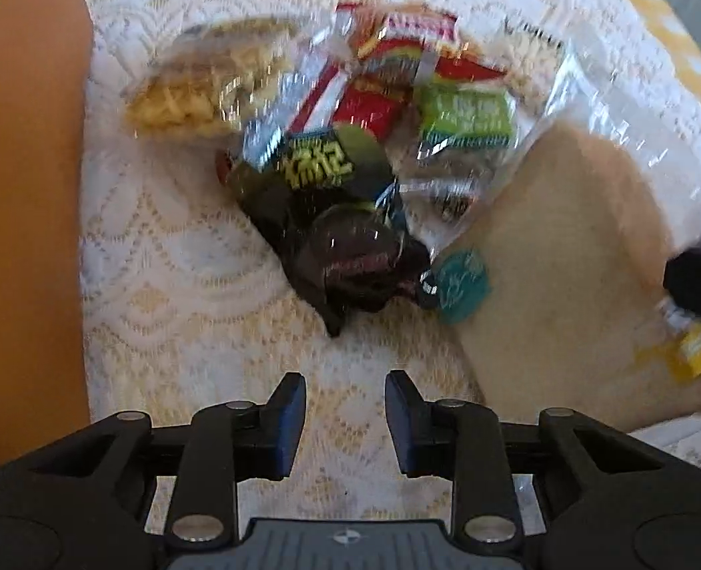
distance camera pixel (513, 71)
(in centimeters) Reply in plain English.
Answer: The camera sees pixel (513, 71) at a depth of 27.8 centimeters.
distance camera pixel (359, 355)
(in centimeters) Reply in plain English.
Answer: Along the camera's viewing axis, pixel (359, 355) is 22.4 centimeters out.
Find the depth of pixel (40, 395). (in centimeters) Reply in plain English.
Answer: In this image, the depth of pixel (40, 395) is roughly 15.2 centimeters.
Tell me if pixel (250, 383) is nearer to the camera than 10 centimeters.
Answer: no
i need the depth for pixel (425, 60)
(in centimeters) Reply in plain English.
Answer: The estimated depth of pixel (425, 60) from the camera is 24.1 centimeters.
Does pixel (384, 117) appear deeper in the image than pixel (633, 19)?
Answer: no
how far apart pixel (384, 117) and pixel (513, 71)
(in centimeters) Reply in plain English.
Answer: distance from pixel (384, 117) to pixel (513, 71) is roughly 9.8 centimeters
